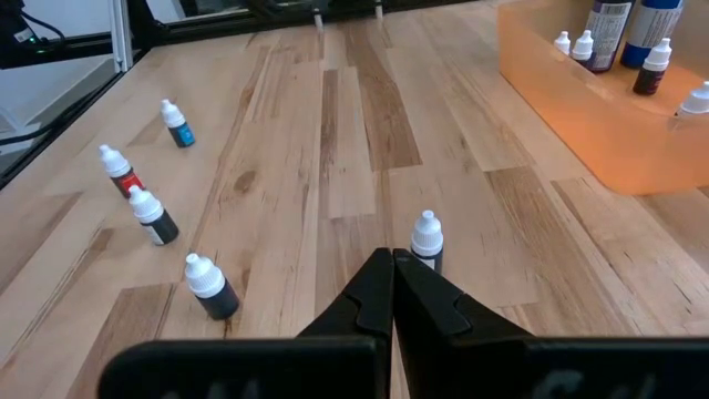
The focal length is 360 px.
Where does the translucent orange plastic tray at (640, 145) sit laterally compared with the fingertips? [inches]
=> Right by 6.6 in.
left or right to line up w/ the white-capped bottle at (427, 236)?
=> Right.
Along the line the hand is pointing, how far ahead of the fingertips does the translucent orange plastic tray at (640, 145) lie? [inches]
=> ~5.0 in.
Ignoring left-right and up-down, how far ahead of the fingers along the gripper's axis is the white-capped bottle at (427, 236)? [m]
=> ~0.080 m.
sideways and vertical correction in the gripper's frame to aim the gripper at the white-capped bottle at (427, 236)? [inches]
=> Right by 1.1 in, then down by 1.2 in.
